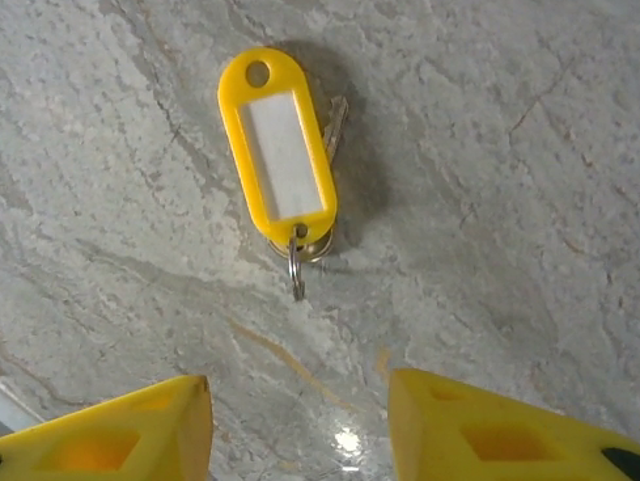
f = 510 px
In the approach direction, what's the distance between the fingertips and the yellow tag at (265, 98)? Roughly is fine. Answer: approx. 5 centimeters
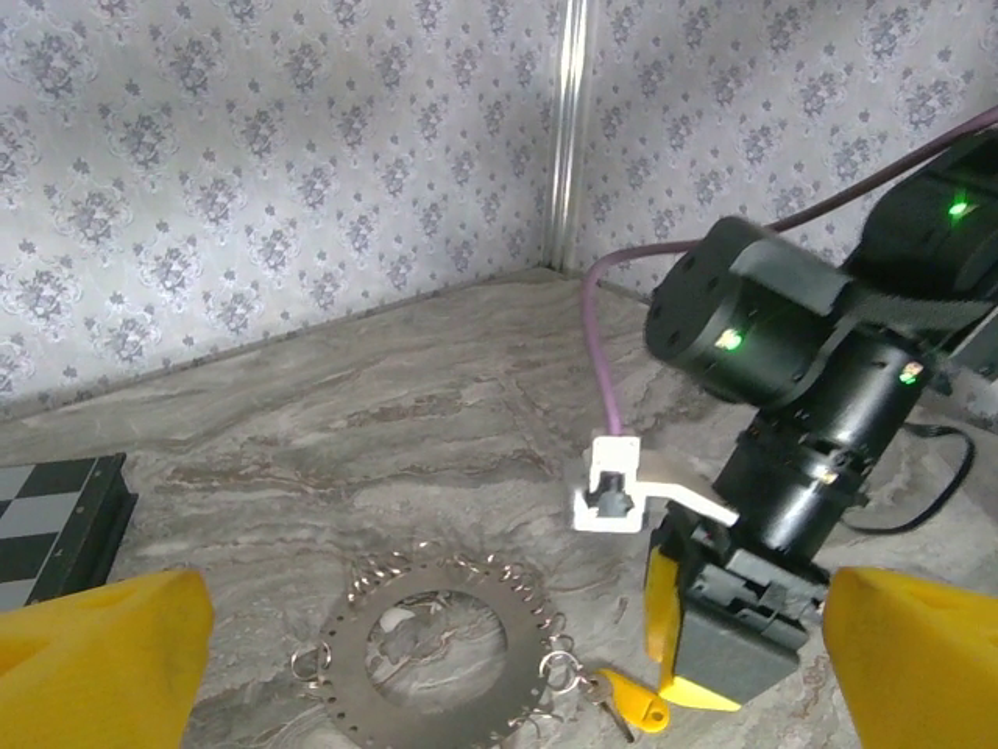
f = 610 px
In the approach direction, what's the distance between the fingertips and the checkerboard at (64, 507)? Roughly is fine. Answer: approx. 25 centimeters
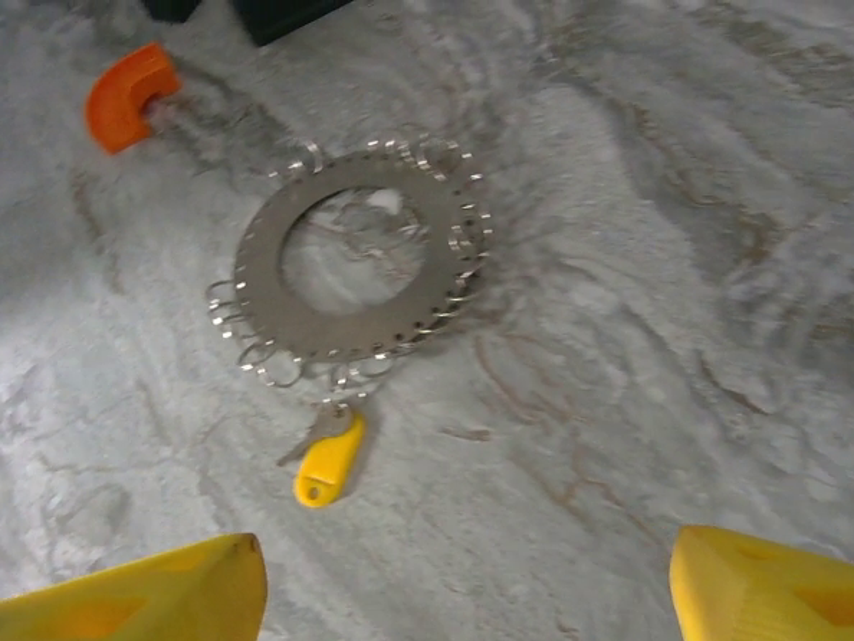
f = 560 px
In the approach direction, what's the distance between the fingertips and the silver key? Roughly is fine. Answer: approx. 16 centimeters
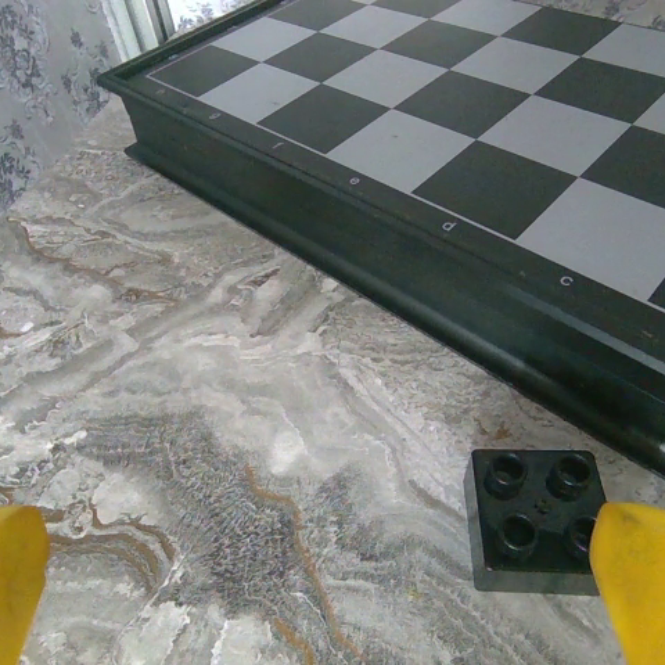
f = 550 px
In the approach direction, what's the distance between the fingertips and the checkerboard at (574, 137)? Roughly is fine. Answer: approx. 14 centimeters
